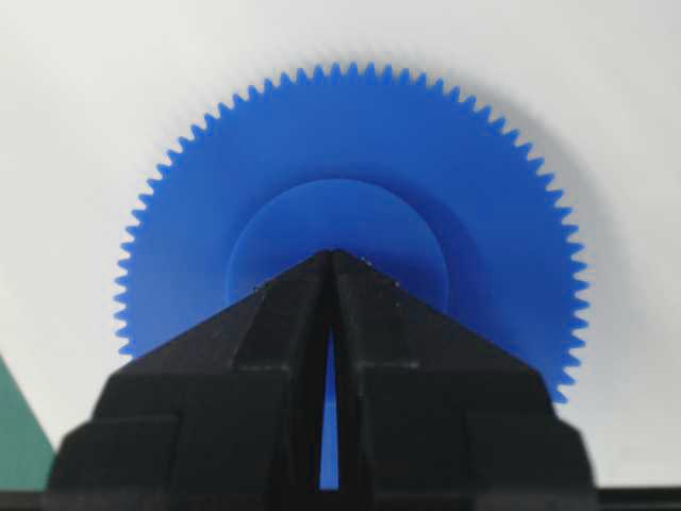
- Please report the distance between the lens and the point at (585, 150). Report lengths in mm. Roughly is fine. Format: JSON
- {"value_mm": 182}
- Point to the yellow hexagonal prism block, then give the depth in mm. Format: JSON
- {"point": null, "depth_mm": null}
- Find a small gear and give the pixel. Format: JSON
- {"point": [351, 223]}
